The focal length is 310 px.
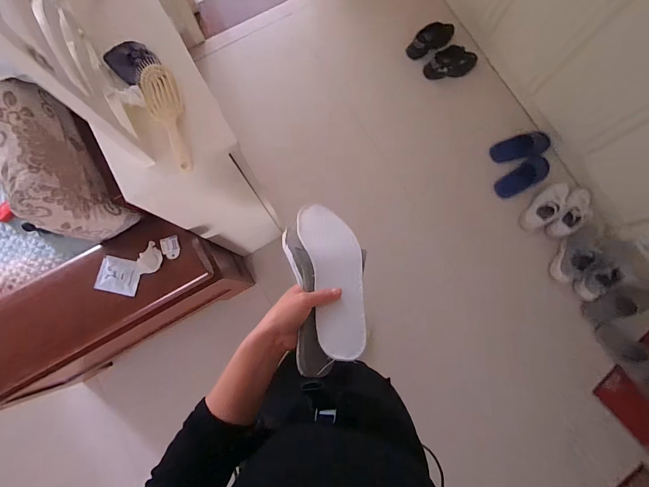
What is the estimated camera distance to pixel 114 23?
0.685 metres

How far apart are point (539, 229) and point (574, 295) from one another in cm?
33.1

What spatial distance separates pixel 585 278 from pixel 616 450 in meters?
0.797

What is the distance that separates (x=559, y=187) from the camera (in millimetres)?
1478

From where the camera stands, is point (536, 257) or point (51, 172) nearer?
point (51, 172)

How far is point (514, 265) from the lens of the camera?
163.0cm

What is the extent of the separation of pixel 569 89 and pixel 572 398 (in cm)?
145.5

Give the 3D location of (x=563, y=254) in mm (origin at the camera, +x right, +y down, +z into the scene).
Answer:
(1107, 52, 1428)

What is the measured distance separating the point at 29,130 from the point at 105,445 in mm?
1398

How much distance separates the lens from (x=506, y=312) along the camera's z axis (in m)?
1.722

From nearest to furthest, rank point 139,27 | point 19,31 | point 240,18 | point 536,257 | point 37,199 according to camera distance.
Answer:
point 19,31 < point 37,199 < point 139,27 < point 536,257 < point 240,18

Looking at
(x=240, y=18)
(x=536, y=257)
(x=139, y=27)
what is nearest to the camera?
(x=139, y=27)

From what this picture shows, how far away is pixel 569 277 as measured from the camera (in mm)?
1399

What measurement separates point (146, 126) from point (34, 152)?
0.229 m

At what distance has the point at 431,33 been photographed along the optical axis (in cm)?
154.6

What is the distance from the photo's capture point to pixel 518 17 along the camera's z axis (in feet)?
4.563

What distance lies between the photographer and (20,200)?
605 mm

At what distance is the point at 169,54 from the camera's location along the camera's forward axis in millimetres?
764

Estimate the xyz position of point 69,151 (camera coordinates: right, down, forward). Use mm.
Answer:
(-571, -206, 691)

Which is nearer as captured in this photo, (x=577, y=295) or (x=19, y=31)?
(x=19, y=31)

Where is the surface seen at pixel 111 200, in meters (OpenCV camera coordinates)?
(-0.539, -0.108, 0.780)

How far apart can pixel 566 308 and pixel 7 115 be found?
2.028m

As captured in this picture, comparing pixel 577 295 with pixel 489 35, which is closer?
pixel 577 295
